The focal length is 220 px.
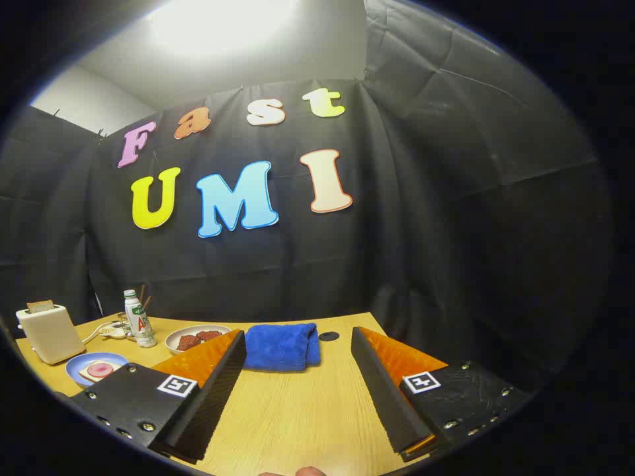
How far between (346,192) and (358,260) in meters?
0.31

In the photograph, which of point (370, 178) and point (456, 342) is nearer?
point (456, 342)

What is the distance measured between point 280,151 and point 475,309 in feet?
3.33

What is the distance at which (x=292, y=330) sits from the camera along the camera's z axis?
0.44 metres

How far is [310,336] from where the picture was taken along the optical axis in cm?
43.9

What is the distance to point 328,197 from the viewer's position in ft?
2.74

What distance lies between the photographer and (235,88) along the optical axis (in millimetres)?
898

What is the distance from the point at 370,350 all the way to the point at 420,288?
73.4cm

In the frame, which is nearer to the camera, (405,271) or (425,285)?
(425,285)

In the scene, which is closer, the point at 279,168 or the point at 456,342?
the point at 456,342

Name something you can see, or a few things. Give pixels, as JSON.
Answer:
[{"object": "toaster", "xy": [49, 332]}, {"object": "wooden worktop", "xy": [290, 409]}]

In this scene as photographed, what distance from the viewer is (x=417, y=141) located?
27.78 inches

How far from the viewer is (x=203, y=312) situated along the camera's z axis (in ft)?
2.50

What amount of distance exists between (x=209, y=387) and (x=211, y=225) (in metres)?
0.85

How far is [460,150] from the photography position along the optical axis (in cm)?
55.4

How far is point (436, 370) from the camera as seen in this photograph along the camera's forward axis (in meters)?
0.07

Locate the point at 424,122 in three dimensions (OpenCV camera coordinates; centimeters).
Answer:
(42.5, -51.2, 64.8)

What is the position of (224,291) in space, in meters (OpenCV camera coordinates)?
(-0.366, 0.242, 0.779)
